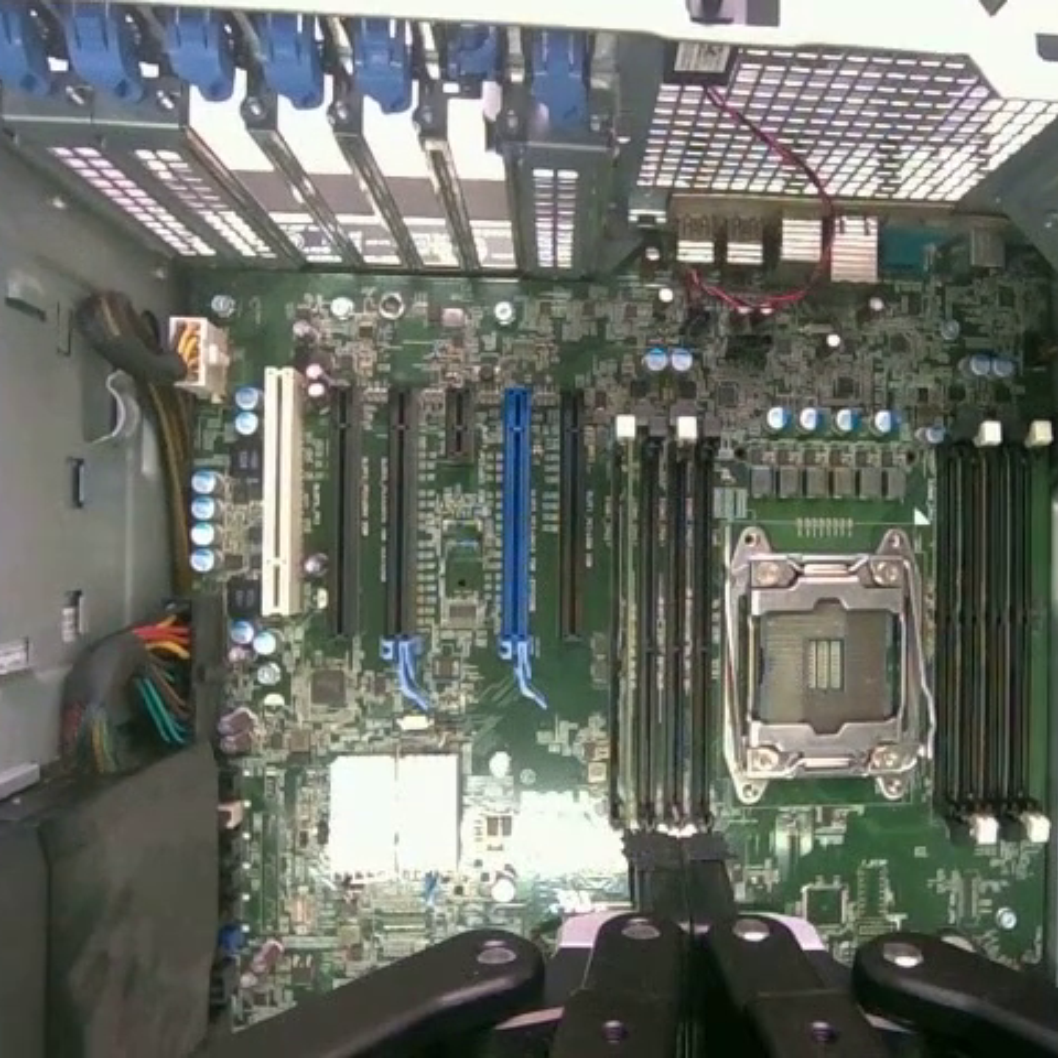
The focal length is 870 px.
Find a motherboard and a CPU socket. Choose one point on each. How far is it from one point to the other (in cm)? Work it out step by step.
Motherboard: at (585, 563), depth ≈ 32.3 cm
CPU socket: at (825, 660), depth ≈ 32.9 cm
Offset in the image plane ≈ 9.8 cm
Depth offset = 32.9 − 32.3 = 0.6 cm
Distance = √(offset in the image plane² + depth offset²) = √(9.8² + 0.6²) = 9.8 cm
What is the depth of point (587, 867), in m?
0.321
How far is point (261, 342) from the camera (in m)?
0.313
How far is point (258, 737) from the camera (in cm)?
31.1
